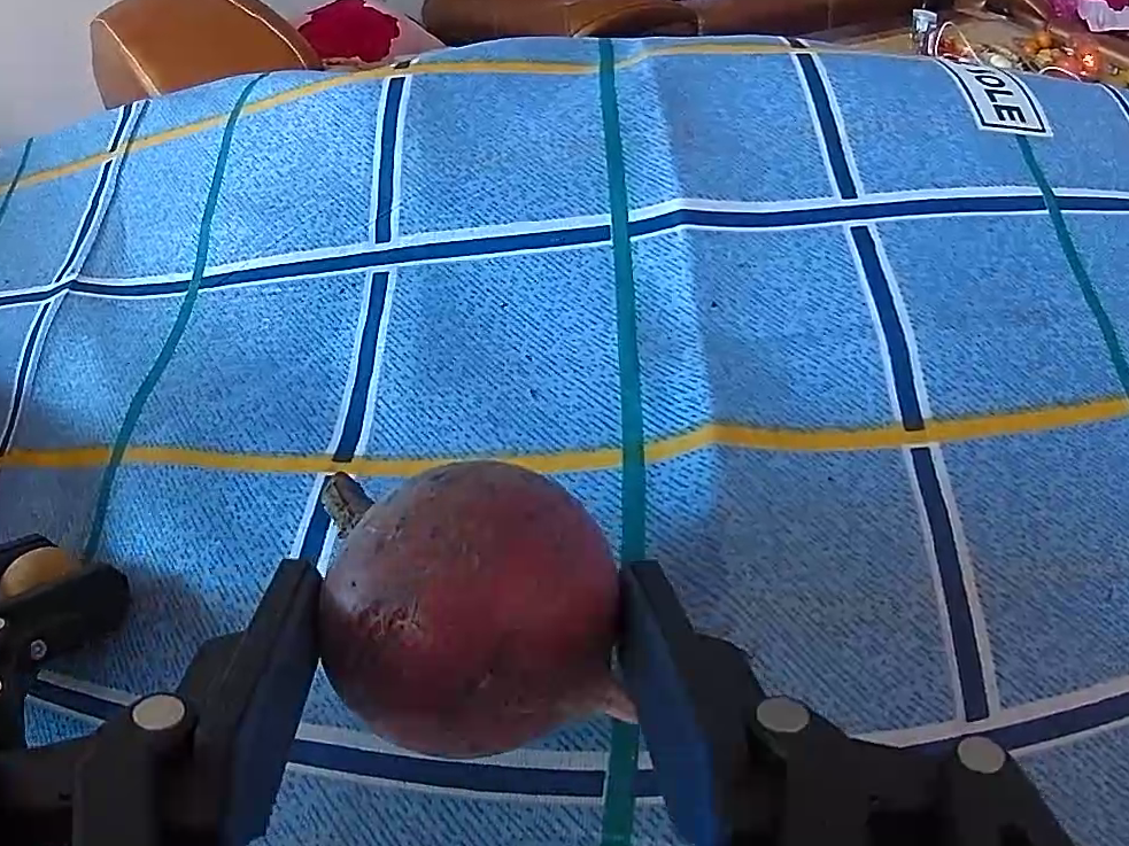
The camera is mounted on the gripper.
Query: Is the large dark red fruit located at (471, 596) more than 7.6 centimeters wide? Write 1 for yes and 0 for no.
Result: 0
Query: Judging by the image, which way, down or up, should the large dark red fruit located at (471, 596) go to reach the blue checked cloth located at (1007, 378)?
Result: Up.
Query: Horizontally in the photo, is the path from the blue checked cloth located at (1007, 378) to the large dark red fruit located at (471, 596) to the right or to the left?
Result: Left.
Query: Would a robot that picked up the blue checked cloth located at (1007, 378) and carried it to the large dark red fruit located at (471, 596) need to move it farther from the camera or closer to the camera?
Result: Closer.
